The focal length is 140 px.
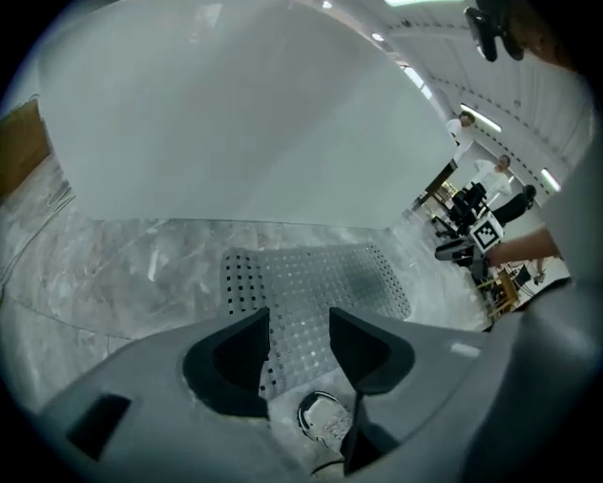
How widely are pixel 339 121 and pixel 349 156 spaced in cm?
11.1

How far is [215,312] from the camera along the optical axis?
0.915 feet

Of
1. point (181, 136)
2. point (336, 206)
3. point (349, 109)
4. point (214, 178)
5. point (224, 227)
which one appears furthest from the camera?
point (336, 206)

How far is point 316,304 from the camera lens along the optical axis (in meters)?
0.384

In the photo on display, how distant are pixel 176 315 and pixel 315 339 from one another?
0.333 meters

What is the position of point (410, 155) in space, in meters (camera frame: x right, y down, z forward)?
(0.402, -0.316, 0.405)

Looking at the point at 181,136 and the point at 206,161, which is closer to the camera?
the point at 181,136

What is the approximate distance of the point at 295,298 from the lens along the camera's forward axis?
0.373 meters

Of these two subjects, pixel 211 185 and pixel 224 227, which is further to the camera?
pixel 224 227

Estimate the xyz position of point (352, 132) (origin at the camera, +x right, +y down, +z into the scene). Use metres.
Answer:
(0.137, -0.293, 0.318)

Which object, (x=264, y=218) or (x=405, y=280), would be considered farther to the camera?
(x=405, y=280)

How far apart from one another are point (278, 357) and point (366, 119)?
2.047 feet

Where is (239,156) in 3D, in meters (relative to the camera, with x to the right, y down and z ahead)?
(-0.153, -0.210, 0.306)

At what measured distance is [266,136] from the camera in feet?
0.948

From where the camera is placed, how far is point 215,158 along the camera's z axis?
290 mm

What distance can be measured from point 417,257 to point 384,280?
47.3 centimetres

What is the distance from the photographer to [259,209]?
1.492 feet

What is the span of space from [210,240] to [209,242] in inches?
0.42

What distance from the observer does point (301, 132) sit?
0.977 ft

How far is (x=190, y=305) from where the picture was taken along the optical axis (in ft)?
0.873

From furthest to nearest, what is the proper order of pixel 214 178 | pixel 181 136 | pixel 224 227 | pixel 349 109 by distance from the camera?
pixel 224 227 → pixel 214 178 → pixel 349 109 → pixel 181 136

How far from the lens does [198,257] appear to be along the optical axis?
33.8cm

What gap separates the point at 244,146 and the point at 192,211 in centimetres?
25.8
